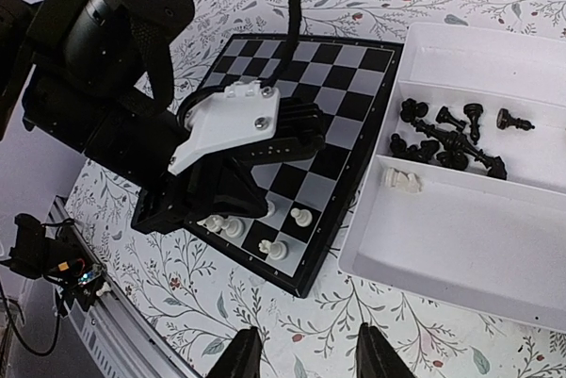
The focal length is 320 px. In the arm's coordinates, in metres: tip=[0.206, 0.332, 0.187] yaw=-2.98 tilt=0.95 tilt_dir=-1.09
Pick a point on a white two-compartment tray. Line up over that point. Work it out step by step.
White two-compartment tray: pixel (509, 249)
Spot straight below the gripper: (393, 324)
Offset right in the picture ≈ 0.104 m
Offset up in the picture ≈ 0.047 m
Picture right, in the arm's axes = (cos(yaw), sin(yaw)) = (cos(-2.98), sin(-2.98)) = (-0.987, -0.161)
Picture up, in the arm's axes = (-sin(yaw), cos(yaw)) = (0.161, -0.987)
Move = offset right · picture right + offset up · picture up = 0.104 · (-0.987, -0.161) + 0.047 · (0.161, -0.987) = (-0.095, -0.063) m
Goal = tip + move = (0.206, 0.332) + (-0.095, -0.063) = (0.111, 0.269) m
Distance to move = √((-0.095)² + (-0.063)²) = 0.114 m
Lined up to begin with (within 0.02 m)? 0.114 ≥ 0.02, so no
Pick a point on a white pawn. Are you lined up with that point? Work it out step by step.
White pawn: pixel (302, 216)
Spot straight below the gripper: (393, 324)
Offset right in the picture ≈ -0.070 m
Offset up in the picture ≈ 0.100 m
Picture right, in the arm's axes = (cos(yaw), sin(yaw)) = (cos(-2.98), sin(-2.98)) = (-0.987, -0.161)
Picture up, in the arm's axes = (-sin(yaw), cos(yaw)) = (0.161, -0.987)
Move = offset right · picture right + offset up · picture up = -0.070 · (-0.987, -0.161) + 0.100 · (0.161, -0.987) = (0.085, -0.087) m
Goal = tip + move = (0.206, 0.332) + (0.085, -0.087) = (0.291, 0.245) m
Distance to move = √(0.085² + (-0.087)²) = 0.122 m
Lined up (within 0.02 m)? 0.122 ≥ 0.02, so no
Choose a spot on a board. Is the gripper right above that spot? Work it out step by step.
Board: pixel (346, 75)
Spot straight below the gripper: (393, 324)
Offset right in the picture ≈ -0.017 m
Offset up in the picture ≈ 0.250 m
Picture right, in the arm's axes = (cos(yaw), sin(yaw)) = (cos(-2.98), sin(-2.98)) = (-0.987, -0.161)
Picture up, in the arm's axes = (-sin(yaw), cos(yaw)) = (0.161, -0.987)
Move = offset right · picture right + offset up · picture up = -0.017 · (-0.987, -0.161) + 0.250 · (0.161, -0.987) = (0.057, -0.244) m
Goal = tip + move = (0.206, 0.332) + (0.057, -0.244) = (0.263, 0.088) m
Distance to move = √(0.057² + (-0.244)²) = 0.251 m
Lined up (within 0.02 m)? 0.251 ≥ 0.02, so no
